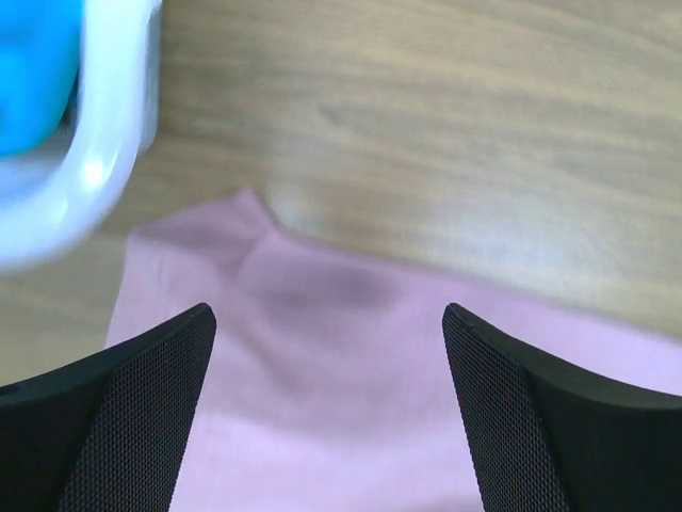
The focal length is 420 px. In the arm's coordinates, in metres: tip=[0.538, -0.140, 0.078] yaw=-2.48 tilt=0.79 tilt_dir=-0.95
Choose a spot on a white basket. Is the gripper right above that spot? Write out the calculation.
White basket: at (60, 189)
Where the gripper would land: (326, 290)
Error right in the image ~ -0.059 m
Error up in the image ~ 0.040 m
Image right, in the arm's axes = (cos(yaw), sin(yaw)) = (cos(-2.48), sin(-2.48)) = (-0.789, -0.614)
Image up, in the arm's axes = (-sin(yaw), cos(yaw)) = (0.614, -0.789)
Move = error right * image right + error up * image up = -0.059 * (-0.789, -0.614) + 0.040 * (0.614, -0.789) = (0.071, 0.005) m
Goal = tip + move = (0.538, -0.140) + (0.071, 0.005) = (0.609, -0.135) m
Distance to move = sqrt(0.071**2 + 0.005**2) = 0.071 m
Lined up (within 0.02 m)? 0.071 >= 0.02, so no
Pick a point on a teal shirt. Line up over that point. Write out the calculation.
Teal shirt: at (38, 29)
Where the gripper would land: (326, 290)
Error right in the image ~ -0.095 m
Error up in the image ~ 0.097 m
Image right, in the arm's axes = (cos(yaw), sin(yaw)) = (cos(-2.48), sin(-2.48)) = (-0.789, -0.614)
Image up, in the arm's axes = (-sin(yaw), cos(yaw)) = (0.614, -0.789)
Move = error right * image right + error up * image up = -0.095 * (-0.789, -0.614) + 0.097 * (0.614, -0.789) = (0.135, -0.018) m
Goal = tip + move = (0.538, -0.140) + (0.135, -0.018) = (0.673, -0.158) m
Distance to move = sqrt(0.135**2 + (-0.018)**2) = 0.136 m
Lined up before the move (within 0.02 m)? 0.136 >= 0.02, so no
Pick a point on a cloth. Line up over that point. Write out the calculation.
Cloth: at (327, 413)
Where the gripper would land: (326, 290)
Error right in the image ~ 0.000 m
Error up in the image ~ -0.063 m
Image right, in the arm's axes = (cos(yaw), sin(yaw)) = (cos(-2.48), sin(-2.48)) = (-0.789, -0.614)
Image up, in the arm's axes = (-sin(yaw), cos(yaw)) = (0.614, -0.789)
Move = error right * image right + error up * image up = 0.000 * (-0.789, -0.614) + (-0.063) * (0.614, -0.789) = (-0.039, 0.050) m
Goal = tip + move = (0.538, -0.140) + (-0.039, 0.050) = (0.499, -0.090) m
Distance to move = sqrt((-0.039)**2 + 0.050**2) = 0.063 m
Lined up before the move (within 0.02 m)? 0.063 >= 0.02, so no
